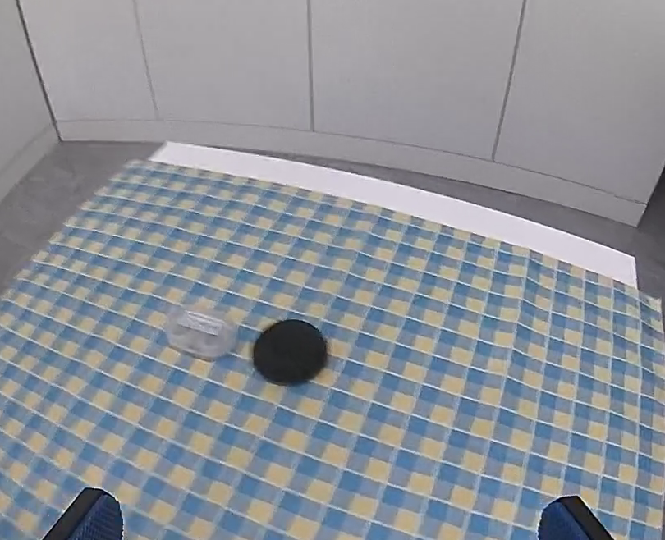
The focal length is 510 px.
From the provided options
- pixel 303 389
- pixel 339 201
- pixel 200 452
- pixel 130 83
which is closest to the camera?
pixel 200 452

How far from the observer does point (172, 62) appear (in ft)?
4.109

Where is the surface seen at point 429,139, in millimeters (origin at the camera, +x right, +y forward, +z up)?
(244, 1245, 338)

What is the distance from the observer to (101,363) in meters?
0.366

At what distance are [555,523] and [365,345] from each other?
28.9 centimetres

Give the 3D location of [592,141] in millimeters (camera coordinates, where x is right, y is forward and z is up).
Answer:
(631, 1104, 338)

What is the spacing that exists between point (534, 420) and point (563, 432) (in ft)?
0.079

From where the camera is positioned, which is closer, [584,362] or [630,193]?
[584,362]

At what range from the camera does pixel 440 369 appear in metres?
0.363

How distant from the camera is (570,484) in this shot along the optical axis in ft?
0.971

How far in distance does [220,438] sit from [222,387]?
0.135ft

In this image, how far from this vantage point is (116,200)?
0.513 m

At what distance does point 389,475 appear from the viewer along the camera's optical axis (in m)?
0.306

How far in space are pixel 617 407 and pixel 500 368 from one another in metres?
0.102

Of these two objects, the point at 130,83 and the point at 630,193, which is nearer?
the point at 630,193

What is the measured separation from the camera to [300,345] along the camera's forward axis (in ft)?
1.201

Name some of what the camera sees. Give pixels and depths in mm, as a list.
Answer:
- case (203, 329): 368 mm
- puff (291, 352): 364 mm

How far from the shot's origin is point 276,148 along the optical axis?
1.390 metres
